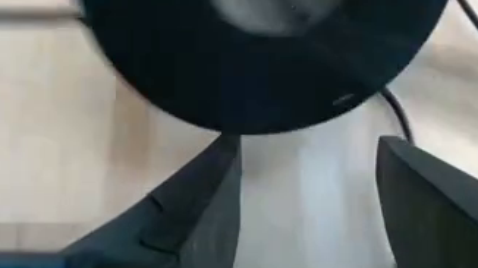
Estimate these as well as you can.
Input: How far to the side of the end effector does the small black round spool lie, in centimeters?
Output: 1.6 cm left.
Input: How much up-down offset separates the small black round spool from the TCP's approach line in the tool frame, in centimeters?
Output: 2.4 cm up.
